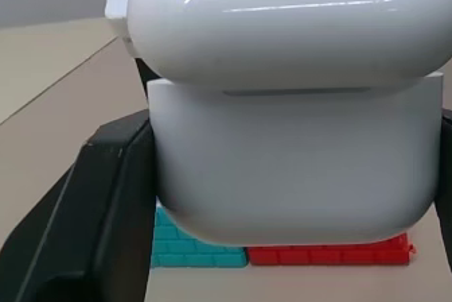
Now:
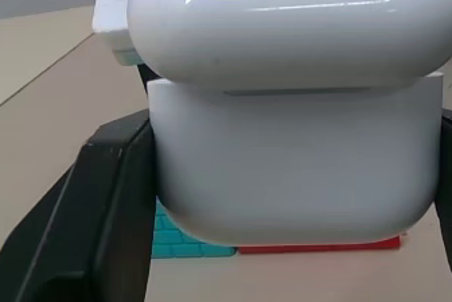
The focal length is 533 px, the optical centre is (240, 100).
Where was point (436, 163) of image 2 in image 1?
on the gripper
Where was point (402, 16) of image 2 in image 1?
moved
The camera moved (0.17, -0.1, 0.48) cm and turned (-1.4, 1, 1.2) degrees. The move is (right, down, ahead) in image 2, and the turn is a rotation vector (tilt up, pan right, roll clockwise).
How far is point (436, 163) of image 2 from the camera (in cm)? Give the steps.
Same point in image 1: it moves with the camera, so can't triangulate
Estimated depth: about 8.8 cm
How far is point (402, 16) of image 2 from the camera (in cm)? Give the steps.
Same point in image 1: it moved, so can't triangulate
Estimated depth: about 6.9 cm
